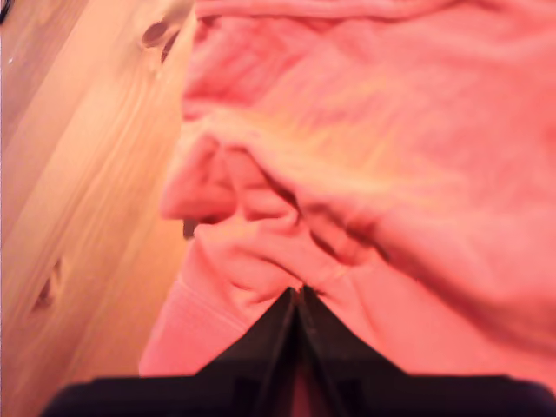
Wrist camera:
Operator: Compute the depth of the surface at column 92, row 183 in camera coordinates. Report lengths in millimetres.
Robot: 194 mm
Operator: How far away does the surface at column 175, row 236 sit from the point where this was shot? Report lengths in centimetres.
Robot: 16.6 cm
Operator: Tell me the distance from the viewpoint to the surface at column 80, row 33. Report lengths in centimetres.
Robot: 23.2 cm
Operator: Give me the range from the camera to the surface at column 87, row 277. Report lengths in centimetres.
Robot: 18.0 cm
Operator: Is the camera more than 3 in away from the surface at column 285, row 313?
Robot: Yes
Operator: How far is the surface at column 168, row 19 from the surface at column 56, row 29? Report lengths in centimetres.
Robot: 9.7 cm
